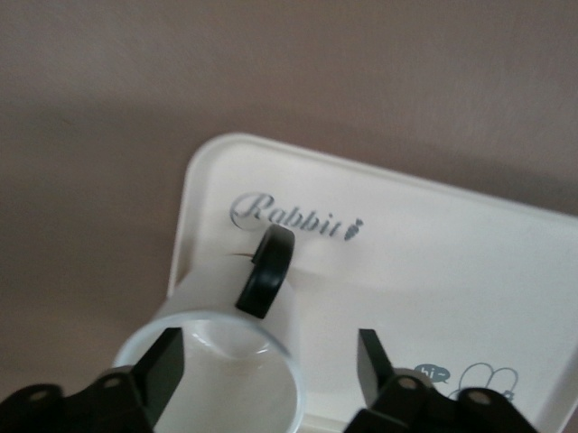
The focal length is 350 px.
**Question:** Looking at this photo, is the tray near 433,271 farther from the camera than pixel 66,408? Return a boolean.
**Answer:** true

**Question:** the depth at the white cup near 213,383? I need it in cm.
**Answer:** Depth: 23.0 cm.

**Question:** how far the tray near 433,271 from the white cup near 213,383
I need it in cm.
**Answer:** Close to 16.6 cm.

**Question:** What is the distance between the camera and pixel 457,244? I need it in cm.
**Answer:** The depth is 23.4 cm.

